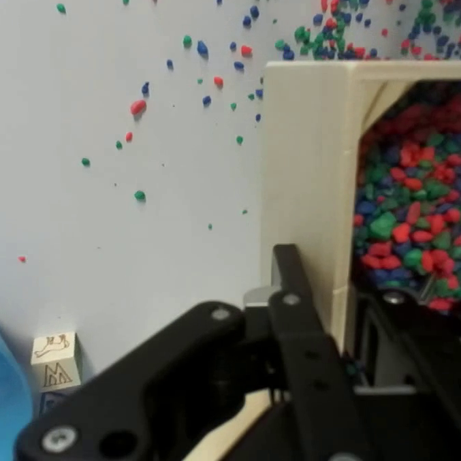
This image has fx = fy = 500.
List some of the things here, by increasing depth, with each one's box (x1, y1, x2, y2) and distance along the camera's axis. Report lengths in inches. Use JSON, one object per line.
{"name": "green pebble", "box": [369, 212, 396, 240], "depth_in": 7.4}
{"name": "red pebble", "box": [392, 223, 411, 244], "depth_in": 7.5}

